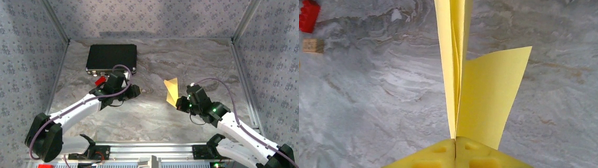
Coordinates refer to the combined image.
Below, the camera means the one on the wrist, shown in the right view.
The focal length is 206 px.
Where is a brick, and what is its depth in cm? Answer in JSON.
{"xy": [308, 16], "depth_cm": 42.0}
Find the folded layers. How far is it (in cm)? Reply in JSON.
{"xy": [455, 34], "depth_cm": 9.4}
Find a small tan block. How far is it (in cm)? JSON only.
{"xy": [313, 46], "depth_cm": 40.7}
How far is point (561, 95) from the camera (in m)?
0.177
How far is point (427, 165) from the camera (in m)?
0.071
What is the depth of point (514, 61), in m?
0.200
